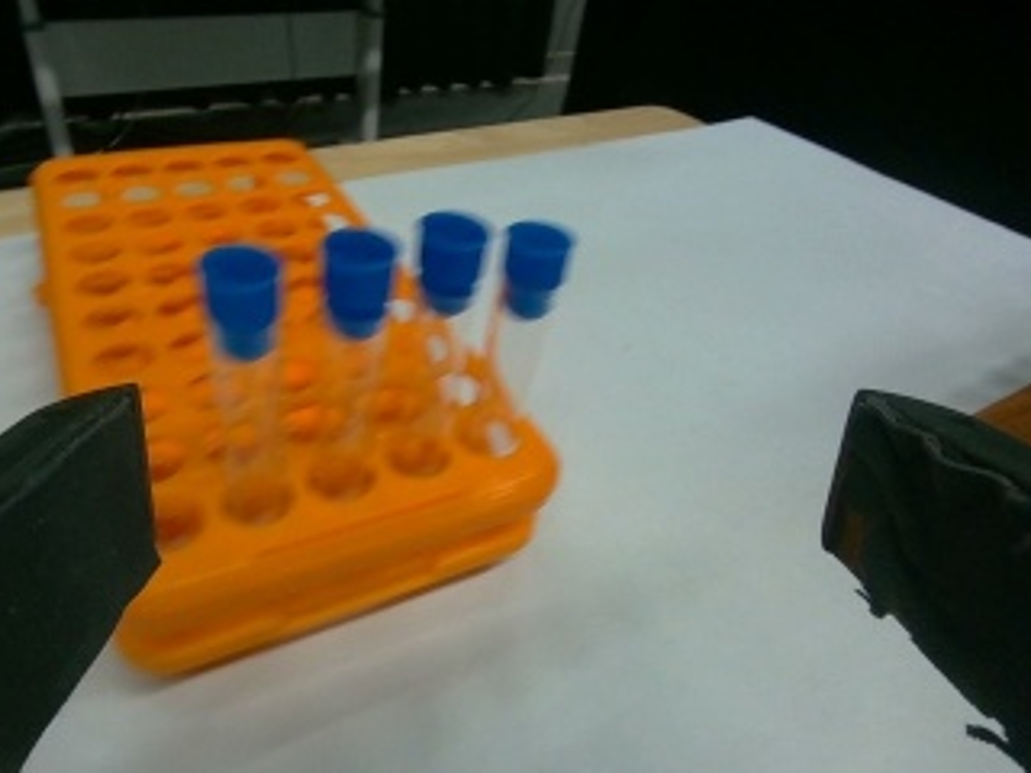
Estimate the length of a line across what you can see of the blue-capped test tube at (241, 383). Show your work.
True size ≈ 1.3 cm
Opposite edges: (217, 385), (278, 381)
Size in pixels = sqrt((278 - 217)^2 + (385 - 381)^2) = 61 px
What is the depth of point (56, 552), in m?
0.07
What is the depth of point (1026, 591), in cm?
6.1
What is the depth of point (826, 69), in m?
1.01
